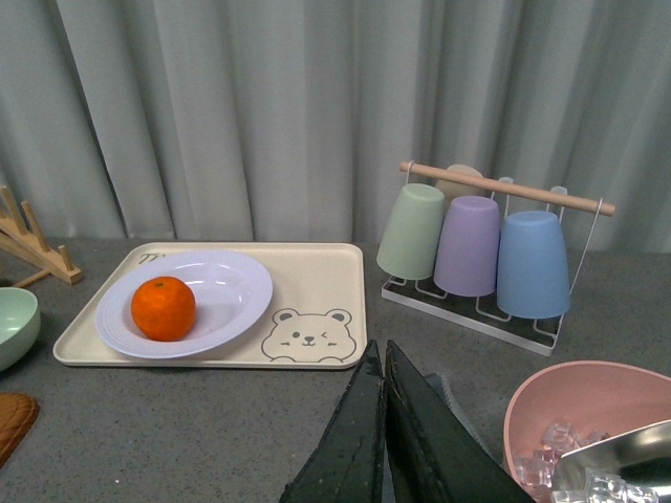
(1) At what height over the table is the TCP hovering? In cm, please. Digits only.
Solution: 29.3
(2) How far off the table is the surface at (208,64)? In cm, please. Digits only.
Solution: 29.9
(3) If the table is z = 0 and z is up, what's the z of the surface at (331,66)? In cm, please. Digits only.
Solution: 29.4
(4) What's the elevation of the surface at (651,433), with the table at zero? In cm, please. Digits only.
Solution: 8.7
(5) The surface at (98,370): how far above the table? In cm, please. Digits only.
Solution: 0.0
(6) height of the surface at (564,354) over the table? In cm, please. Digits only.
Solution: 0.0
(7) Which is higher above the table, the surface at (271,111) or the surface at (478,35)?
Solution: surface at (478,35)
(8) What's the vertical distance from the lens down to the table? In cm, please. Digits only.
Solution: 36.4
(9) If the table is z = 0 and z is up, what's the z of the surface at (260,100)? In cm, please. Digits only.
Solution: 24.6
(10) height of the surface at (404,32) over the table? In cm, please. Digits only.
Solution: 33.7
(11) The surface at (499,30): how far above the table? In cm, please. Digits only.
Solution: 34.1
